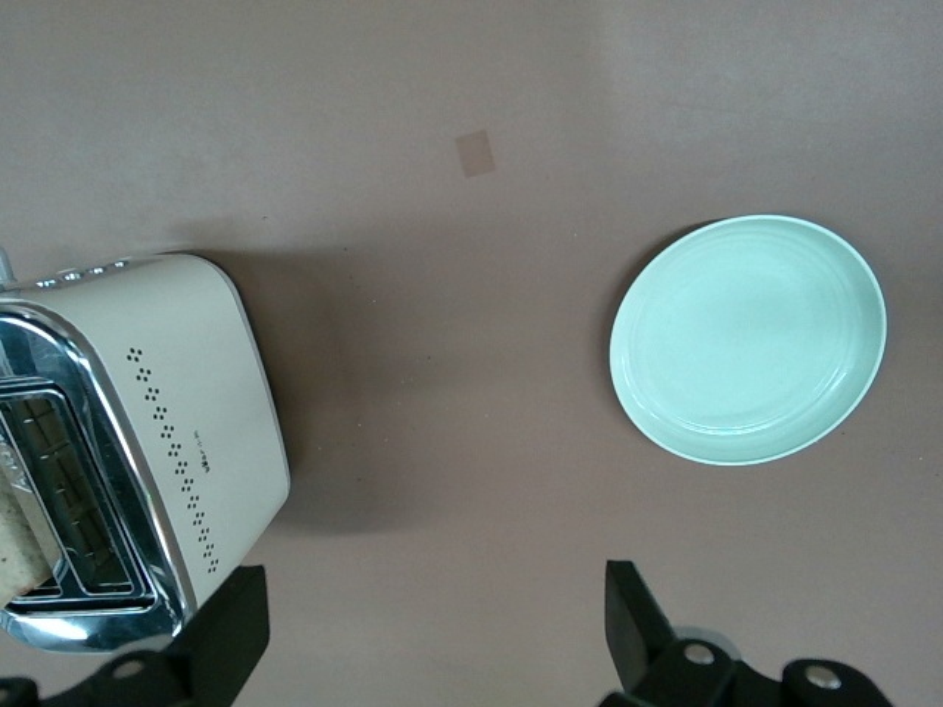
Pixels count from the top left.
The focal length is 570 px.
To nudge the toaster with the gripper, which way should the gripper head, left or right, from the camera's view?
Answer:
left
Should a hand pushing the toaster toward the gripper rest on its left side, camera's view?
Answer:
yes
